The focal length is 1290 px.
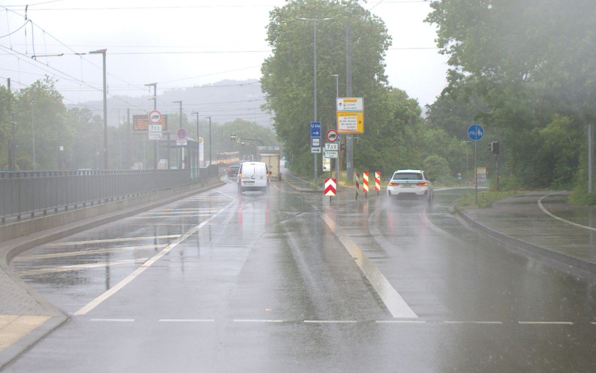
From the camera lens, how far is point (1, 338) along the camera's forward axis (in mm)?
11005

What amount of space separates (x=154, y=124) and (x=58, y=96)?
45.3 meters

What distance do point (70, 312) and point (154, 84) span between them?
43357 millimetres

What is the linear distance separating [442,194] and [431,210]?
2.12 meters

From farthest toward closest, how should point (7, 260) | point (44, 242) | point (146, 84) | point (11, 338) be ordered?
point (146, 84), point (44, 242), point (7, 260), point (11, 338)

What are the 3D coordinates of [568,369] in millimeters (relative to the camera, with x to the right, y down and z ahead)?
(2024, 1355, 9684)

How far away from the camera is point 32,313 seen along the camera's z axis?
12721 mm

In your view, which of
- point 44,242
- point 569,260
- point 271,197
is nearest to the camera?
point 569,260

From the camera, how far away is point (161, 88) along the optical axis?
55673 millimetres

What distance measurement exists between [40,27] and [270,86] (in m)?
46.2

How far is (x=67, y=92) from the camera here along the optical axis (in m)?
10.8

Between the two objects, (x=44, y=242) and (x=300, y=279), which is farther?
(x=300, y=279)

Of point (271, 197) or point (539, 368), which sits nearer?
point (539, 368)

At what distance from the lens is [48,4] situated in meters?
10.5

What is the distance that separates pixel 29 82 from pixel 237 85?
46.2 meters

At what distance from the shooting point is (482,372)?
9.65 metres

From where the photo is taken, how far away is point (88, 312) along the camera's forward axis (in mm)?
13030

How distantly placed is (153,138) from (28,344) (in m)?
45.4

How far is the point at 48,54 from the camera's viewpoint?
35.5 feet

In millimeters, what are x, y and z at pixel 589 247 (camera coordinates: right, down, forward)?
(4929, 1022, 21923)

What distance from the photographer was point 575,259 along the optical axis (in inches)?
794

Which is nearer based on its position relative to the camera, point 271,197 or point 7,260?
point 7,260

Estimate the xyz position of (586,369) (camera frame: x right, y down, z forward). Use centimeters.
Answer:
(219, 138, 984)
